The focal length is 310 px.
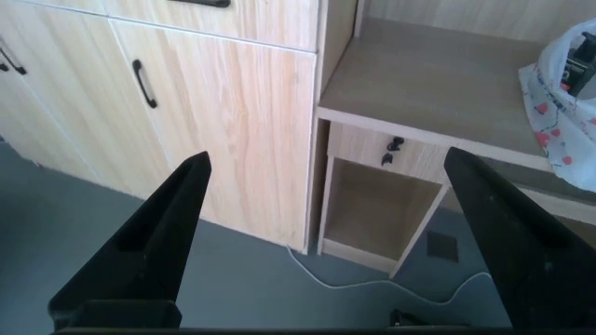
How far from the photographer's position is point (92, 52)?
680 millimetres

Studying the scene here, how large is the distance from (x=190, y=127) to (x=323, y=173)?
0.372 meters

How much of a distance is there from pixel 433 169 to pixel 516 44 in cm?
44.7

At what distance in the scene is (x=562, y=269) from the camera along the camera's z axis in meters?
0.074

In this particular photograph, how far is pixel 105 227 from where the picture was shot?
1141 millimetres

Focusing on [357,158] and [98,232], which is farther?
[98,232]

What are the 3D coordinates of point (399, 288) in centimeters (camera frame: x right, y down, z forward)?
(34.7, 38.1, 103.7)

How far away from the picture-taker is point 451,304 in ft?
3.292

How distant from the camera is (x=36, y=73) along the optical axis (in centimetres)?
79.5

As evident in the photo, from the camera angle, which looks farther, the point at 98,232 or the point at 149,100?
the point at 98,232

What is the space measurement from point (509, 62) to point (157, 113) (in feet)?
2.835

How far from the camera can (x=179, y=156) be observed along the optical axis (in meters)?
0.867

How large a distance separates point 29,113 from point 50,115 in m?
0.097

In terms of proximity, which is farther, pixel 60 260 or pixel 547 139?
pixel 60 260

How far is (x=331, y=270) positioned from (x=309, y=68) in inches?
29.55

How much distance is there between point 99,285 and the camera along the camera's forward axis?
0.239ft

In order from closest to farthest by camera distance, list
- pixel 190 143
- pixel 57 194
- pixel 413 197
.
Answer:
pixel 190 143 < pixel 413 197 < pixel 57 194

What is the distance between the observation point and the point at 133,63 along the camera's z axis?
647mm

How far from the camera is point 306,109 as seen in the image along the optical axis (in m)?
0.618

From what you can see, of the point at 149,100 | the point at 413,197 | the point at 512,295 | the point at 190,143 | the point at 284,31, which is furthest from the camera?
the point at 413,197

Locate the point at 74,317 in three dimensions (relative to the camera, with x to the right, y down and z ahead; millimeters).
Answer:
(-47, 30, 65)

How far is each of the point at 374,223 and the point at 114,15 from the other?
92.8 centimetres

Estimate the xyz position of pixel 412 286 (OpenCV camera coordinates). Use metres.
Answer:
(0.390, 0.376, 1.040)
